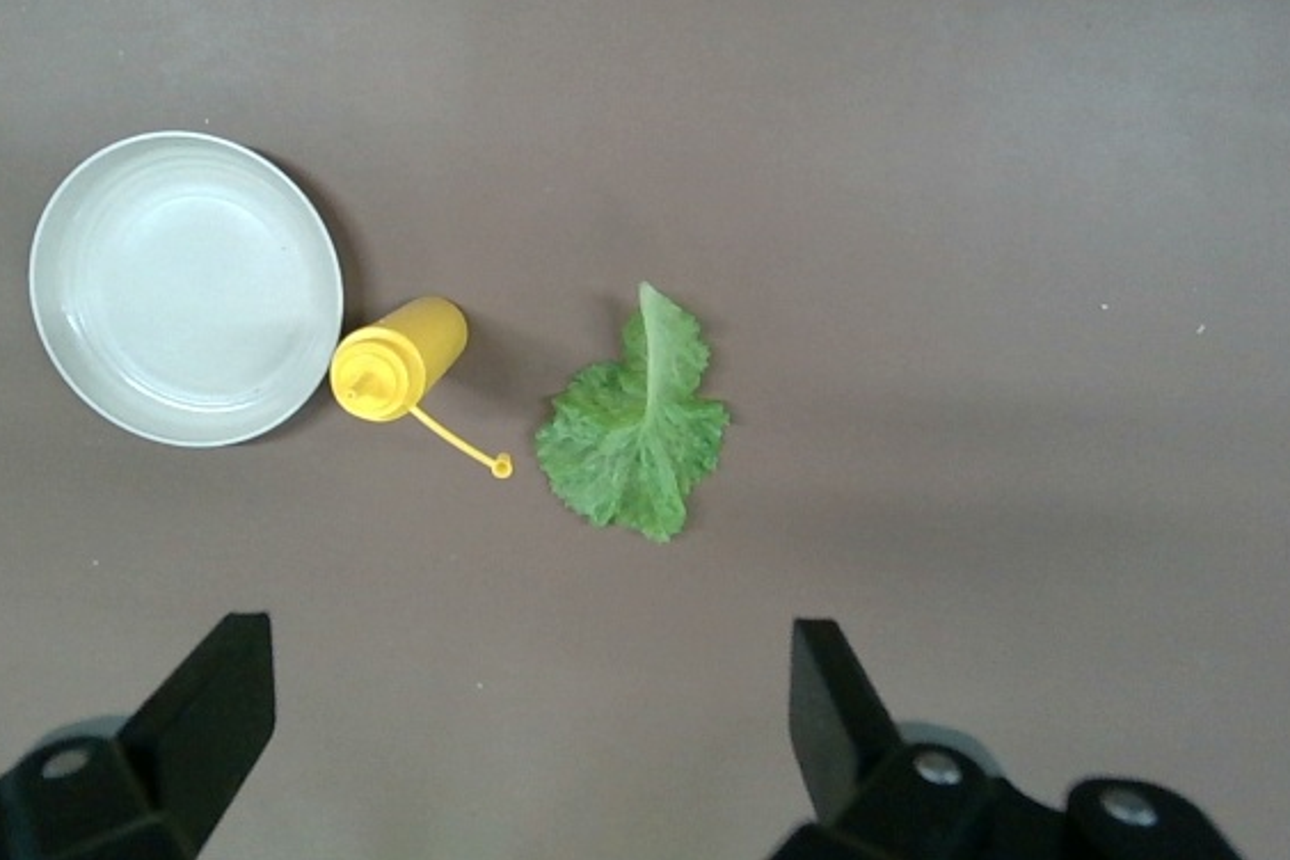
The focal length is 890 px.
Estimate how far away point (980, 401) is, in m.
0.571
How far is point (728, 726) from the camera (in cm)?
61.2
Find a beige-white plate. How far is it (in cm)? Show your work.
Pixel: (186, 287)
Opposite edges: (130, 430), (240, 146)
Apparent span = √((240 - 130)² + (430 - 146)²) = 305 px
Physical span ≈ 20.0 cm
Depth = focal length × physical span / apparent span = 890 × 20.0 / 305 = 58.4 cm
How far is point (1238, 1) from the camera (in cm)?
52.9
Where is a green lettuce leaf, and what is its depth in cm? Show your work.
Pixel: (639, 428)
Opposite edges: (583, 518), (702, 331)
Apparent span = √((702 - 583)² + (518 - 331)²) = 222 px
Physical span ≈ 14.6 cm
Depth = focal length × physical span / apparent span = 890 × 14.6 / 222 = 58.5 cm
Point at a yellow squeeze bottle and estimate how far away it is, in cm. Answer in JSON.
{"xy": [399, 360], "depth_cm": 42.6}
